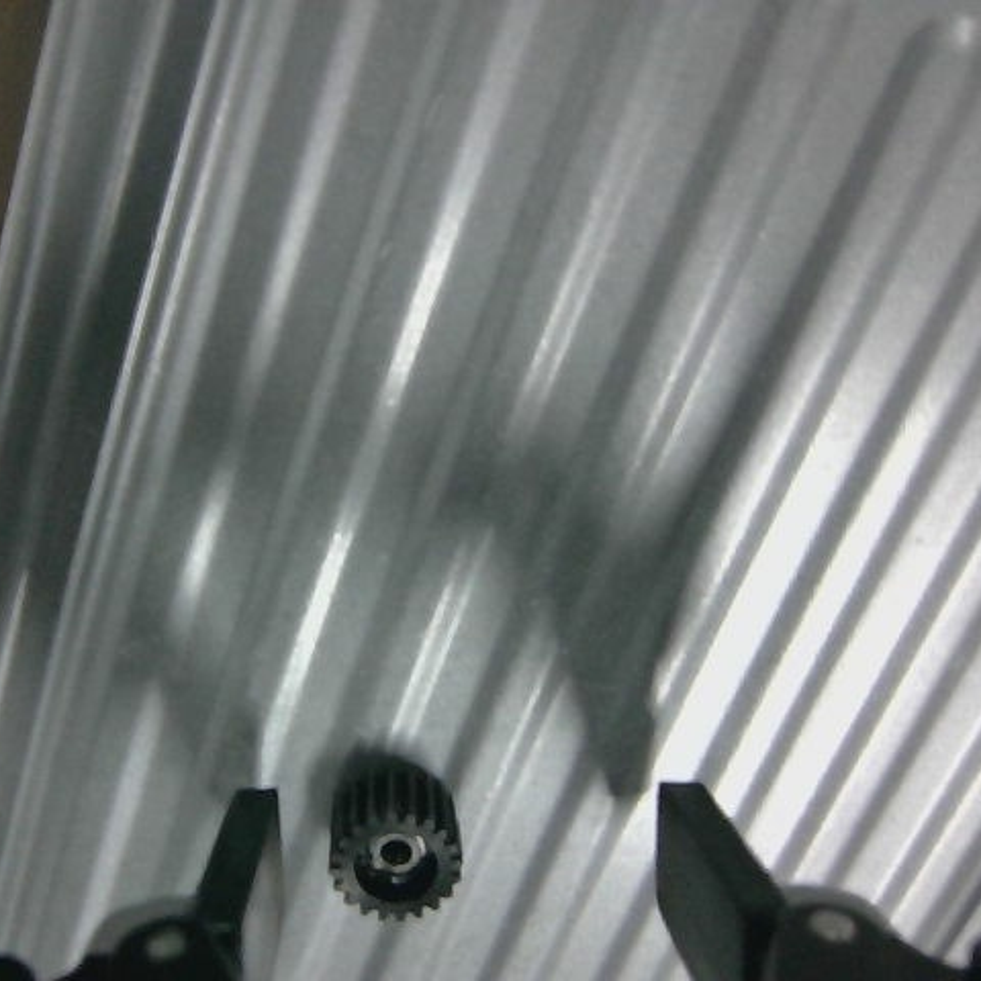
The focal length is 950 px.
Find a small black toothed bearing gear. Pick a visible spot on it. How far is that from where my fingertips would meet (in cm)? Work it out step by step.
Where the fingertips would meet: at (468, 839), depth ≈ 16.0 cm
Small black toothed bearing gear: at (395, 857), depth ≈ 15.3 cm
Forward = object depth - fingertip depth = 15.3 - 16.0 = -0.7 cm
Right of the fingertips ≈ -1.2 cm
Down from the fingertips ≈ 0.0 cm
Straight-line distance = √(forward² + right² + down²) = √((-0.7)² + (-1.2)² + 0.0²) = 1.4 cm
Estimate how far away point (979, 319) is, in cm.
13.6
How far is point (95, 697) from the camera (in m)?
0.15
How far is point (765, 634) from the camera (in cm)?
15.0
